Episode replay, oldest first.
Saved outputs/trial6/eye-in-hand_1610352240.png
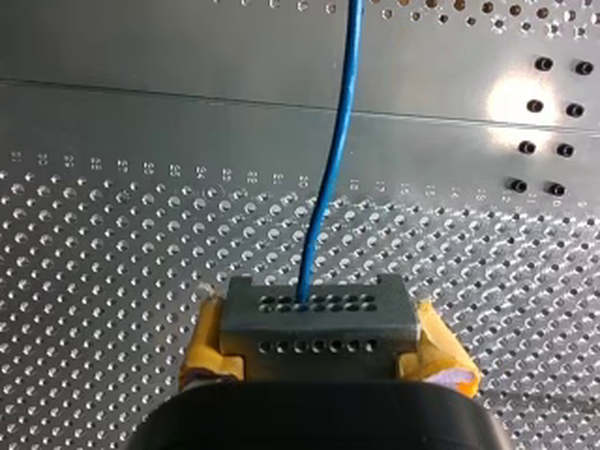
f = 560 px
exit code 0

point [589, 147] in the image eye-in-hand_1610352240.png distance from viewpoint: 43.2 cm
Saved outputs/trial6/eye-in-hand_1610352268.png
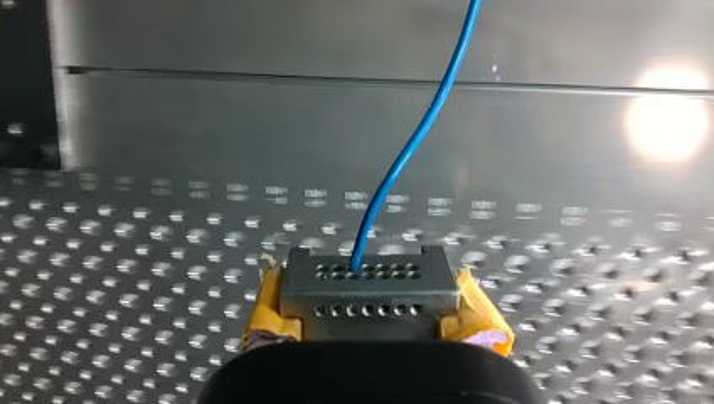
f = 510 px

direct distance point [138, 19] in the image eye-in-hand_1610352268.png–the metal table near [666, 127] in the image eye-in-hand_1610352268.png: 23.9 cm
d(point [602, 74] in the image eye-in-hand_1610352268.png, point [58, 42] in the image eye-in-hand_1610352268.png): 24.9 cm
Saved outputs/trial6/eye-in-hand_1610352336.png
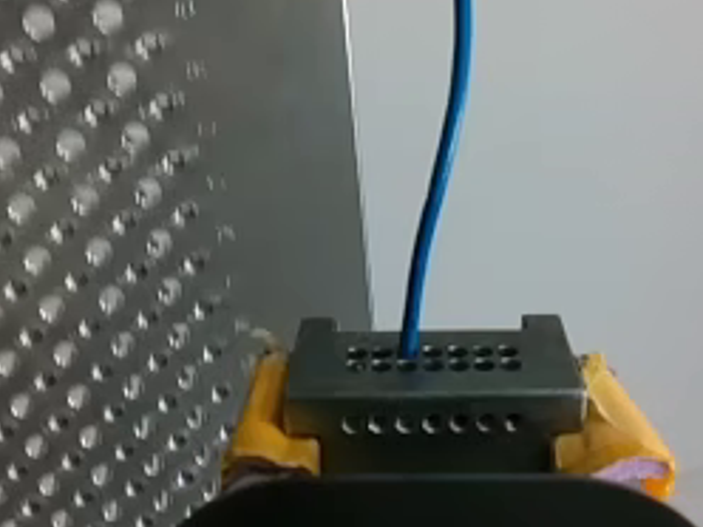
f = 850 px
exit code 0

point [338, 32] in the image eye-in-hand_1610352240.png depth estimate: 41.0 cm
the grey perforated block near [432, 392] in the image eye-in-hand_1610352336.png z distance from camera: 11.7 cm
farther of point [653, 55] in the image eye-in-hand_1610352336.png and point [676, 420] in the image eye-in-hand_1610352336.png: point [676, 420] in the image eye-in-hand_1610352336.png
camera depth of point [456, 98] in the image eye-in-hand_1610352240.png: 42.3 cm
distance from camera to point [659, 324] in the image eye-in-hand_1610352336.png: 124.1 cm
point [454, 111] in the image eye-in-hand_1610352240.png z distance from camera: 42.5 cm
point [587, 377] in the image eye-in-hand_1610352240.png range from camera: 48.8 cm
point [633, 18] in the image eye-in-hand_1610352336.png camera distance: 101.8 cm
